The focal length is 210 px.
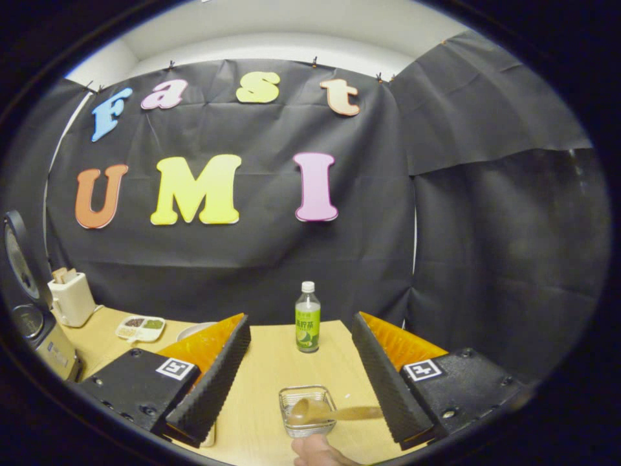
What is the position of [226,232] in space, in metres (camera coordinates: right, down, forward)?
(-0.301, -0.005, 0.703)

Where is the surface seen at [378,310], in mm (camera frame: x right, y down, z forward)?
(306, 388, 829)

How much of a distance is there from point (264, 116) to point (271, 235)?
1.848 feet

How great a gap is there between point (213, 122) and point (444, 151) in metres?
0.924

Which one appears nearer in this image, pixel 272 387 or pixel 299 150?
pixel 272 387

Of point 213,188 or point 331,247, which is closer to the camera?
point 213,188

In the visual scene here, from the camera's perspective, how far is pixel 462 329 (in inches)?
22.01

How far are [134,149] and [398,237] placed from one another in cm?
120.6

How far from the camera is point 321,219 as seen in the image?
2.527 ft

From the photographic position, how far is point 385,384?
0.067 m

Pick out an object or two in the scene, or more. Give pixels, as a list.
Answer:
- chopstick holder (308, 409)

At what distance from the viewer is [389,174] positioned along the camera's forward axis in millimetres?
833

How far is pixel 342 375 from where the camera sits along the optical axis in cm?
35.0

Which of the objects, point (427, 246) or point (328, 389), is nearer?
point (328, 389)

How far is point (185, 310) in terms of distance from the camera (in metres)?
0.639

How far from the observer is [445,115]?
0.560 metres

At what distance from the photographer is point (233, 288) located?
2.305ft

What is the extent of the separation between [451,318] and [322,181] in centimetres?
81.5
